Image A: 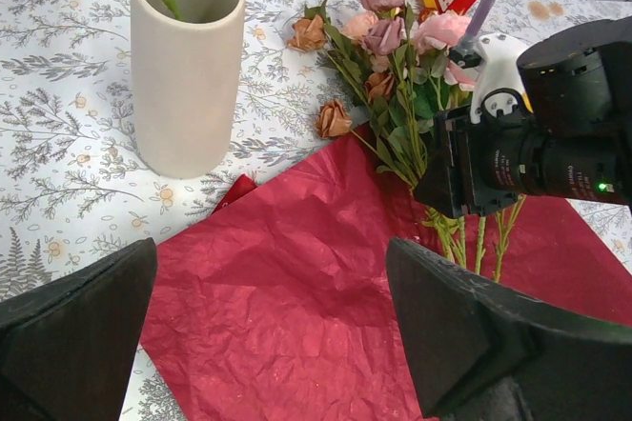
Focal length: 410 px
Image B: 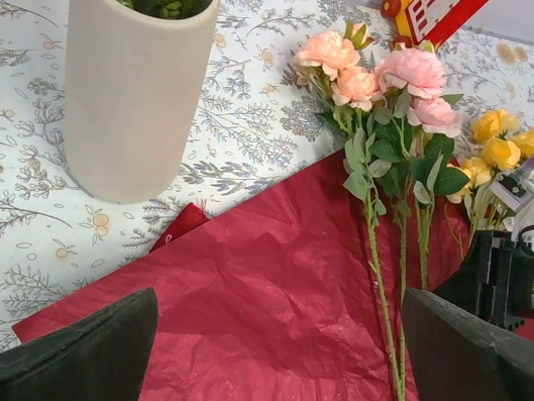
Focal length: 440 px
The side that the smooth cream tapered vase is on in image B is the left.
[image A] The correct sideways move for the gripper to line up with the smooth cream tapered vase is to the left.
